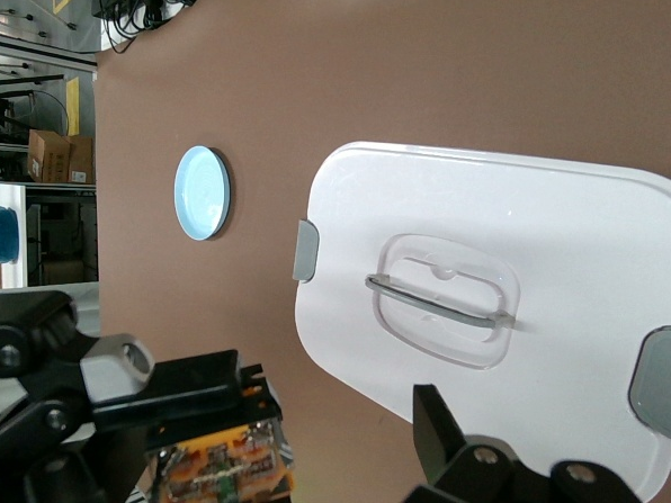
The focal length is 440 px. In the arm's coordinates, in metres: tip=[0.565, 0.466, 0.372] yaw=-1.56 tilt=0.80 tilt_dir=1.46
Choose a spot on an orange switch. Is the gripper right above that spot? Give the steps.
Orange switch: pixel (221, 467)
Where the gripper would land: (509, 307)
Error right in the image ≈ 0.022 m (as if seen from straight overhead; perspective puts the point's pixel left of the landing spot)
Error up in the image ≈ -0.002 m
Image right, in the arm's axes = (cos(yaw), sin(yaw)) = (cos(-1.56), sin(-1.56)) = (0.011, -1.000)
Image up, in the arm's axes = (-sin(yaw), cos(yaw)) = (1.000, 0.011)
Move = error right × image right + error up × image up = 0.022 × (0.011, -1.000) + (-0.002) × (1.000, 0.011) = (-0.002, -0.022) m
Target = tip + move = (0.565, 0.466) + (-0.002, -0.022) = (0.563, 0.444) m
Distance to move = √((-0.002)² + (-0.022)²) = 0.022 m
Lined up (within 0.02 m)? 0.022 ≥ 0.02, so no
